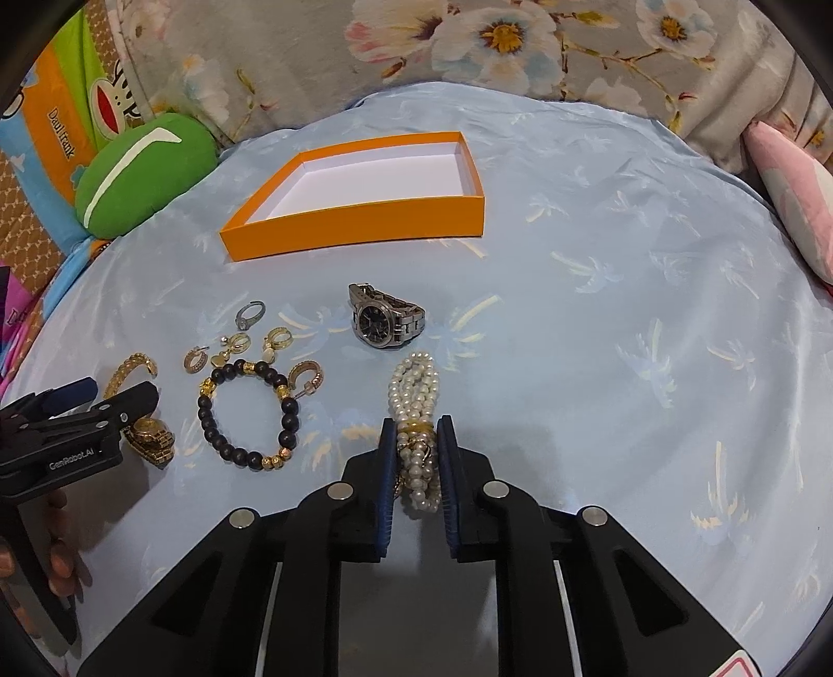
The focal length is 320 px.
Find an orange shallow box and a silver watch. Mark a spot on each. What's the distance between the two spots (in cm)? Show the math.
Orange shallow box: pixel (406, 186), depth ~ 28.3 cm
Silver watch: pixel (386, 321), depth ~ 15.0 cm
Difference in the image plane ~ 14.4 cm
Depth difference = 28.3 - 15.0 = 13.3 cm
Total distance = sqrt(difference in the image plane**2 + depth difference**2) = sqrt(14.4**2 + 13.3**2) = 19.6 cm
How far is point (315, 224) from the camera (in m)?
0.209
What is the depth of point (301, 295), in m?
0.193
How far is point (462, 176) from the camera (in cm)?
28.8
